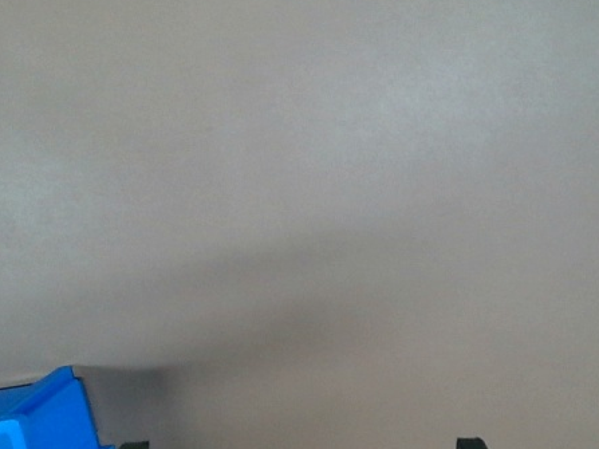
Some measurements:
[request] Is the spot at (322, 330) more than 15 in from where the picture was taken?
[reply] Yes
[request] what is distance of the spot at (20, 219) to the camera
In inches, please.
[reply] That's 25.5 in.
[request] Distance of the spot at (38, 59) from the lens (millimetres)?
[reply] Estimated at 620 mm.
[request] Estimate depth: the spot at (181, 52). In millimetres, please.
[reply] Somewhere near 600 mm.
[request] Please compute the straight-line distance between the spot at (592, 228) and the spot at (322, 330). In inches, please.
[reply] Around 13.3 in, point to point.
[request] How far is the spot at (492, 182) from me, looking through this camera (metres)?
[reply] About 0.579 m.
